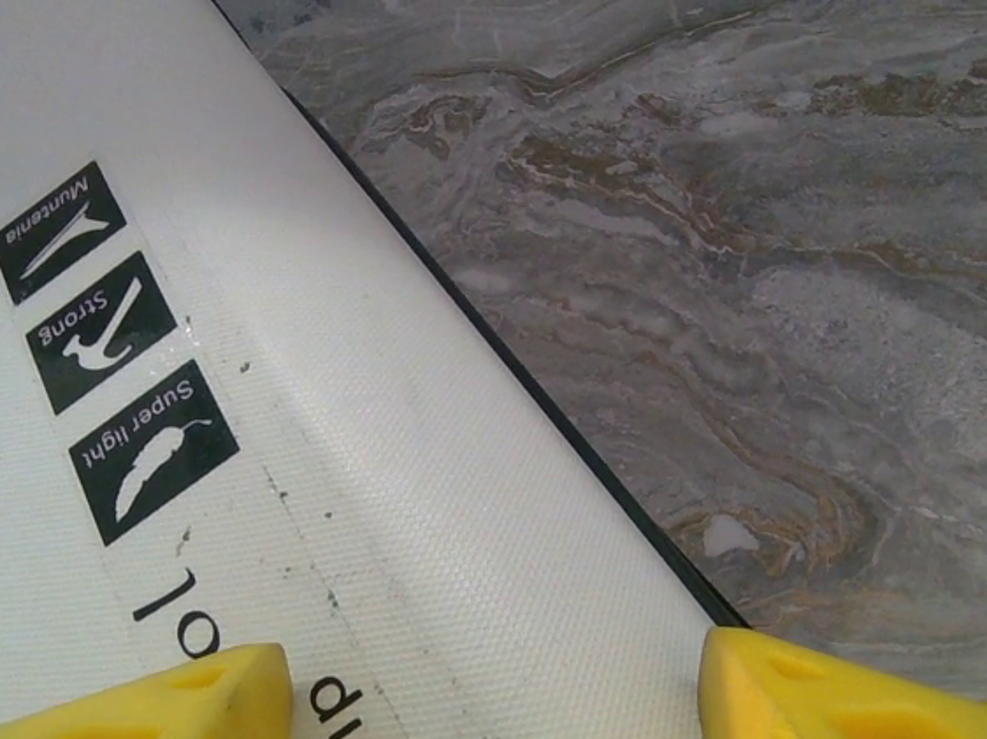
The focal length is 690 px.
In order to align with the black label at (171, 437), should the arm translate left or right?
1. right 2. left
2

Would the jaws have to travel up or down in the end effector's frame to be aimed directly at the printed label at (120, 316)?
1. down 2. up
2

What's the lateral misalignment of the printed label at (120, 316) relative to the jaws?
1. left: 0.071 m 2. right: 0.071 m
1

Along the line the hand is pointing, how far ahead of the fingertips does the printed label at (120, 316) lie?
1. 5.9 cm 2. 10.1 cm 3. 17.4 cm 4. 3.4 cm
1

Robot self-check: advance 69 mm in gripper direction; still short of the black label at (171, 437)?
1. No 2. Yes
1

